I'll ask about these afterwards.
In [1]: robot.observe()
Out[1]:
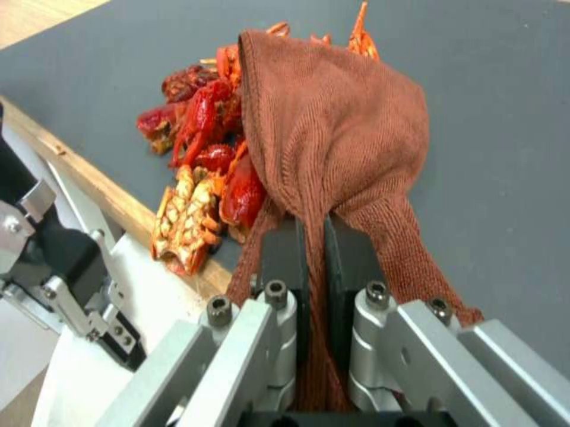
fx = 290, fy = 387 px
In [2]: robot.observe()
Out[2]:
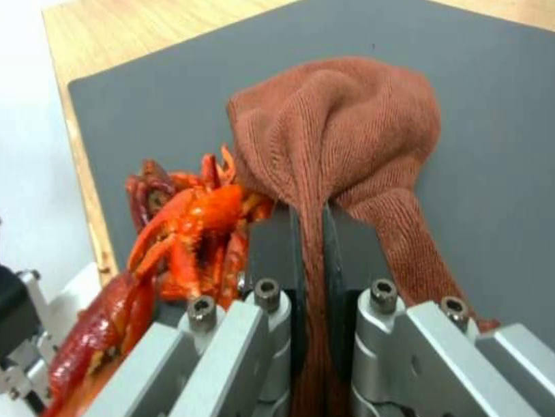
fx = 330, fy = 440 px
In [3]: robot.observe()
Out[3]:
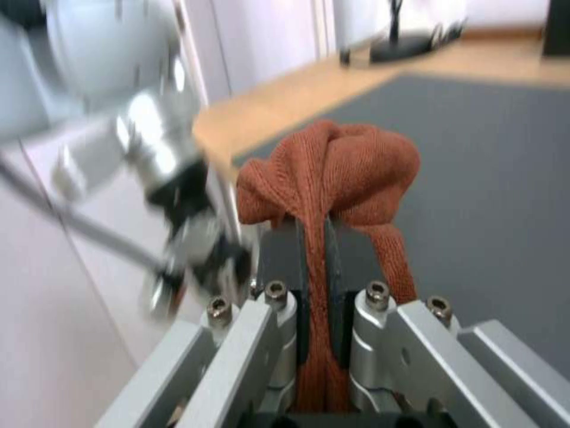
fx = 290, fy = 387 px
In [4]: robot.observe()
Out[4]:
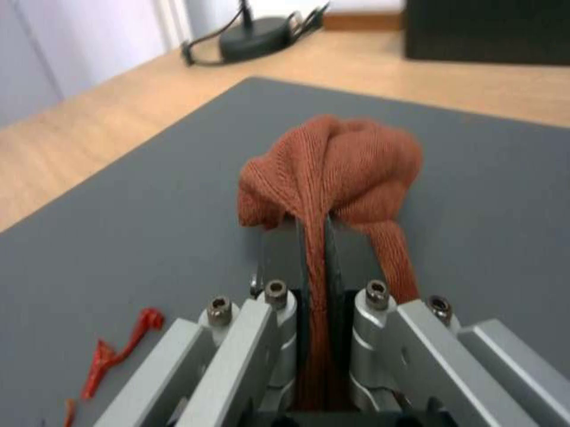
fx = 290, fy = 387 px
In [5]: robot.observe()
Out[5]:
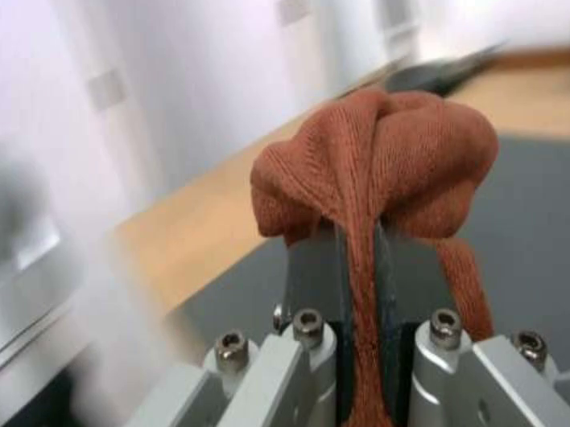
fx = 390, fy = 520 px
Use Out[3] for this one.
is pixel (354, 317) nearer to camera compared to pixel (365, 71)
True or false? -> true
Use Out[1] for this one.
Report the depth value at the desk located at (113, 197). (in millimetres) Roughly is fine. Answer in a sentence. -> The desk located at (113, 197) has a depth from the camera of 192 mm.
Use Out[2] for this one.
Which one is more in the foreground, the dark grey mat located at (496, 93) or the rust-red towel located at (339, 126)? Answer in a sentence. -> Between the dark grey mat located at (496, 93) and the rust-red towel located at (339, 126), the one closer to the camera is the rust-red towel.
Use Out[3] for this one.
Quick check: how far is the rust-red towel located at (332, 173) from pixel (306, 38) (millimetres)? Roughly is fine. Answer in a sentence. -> From the rust-red towel located at (332, 173) to pixel (306, 38) it is 866 mm.
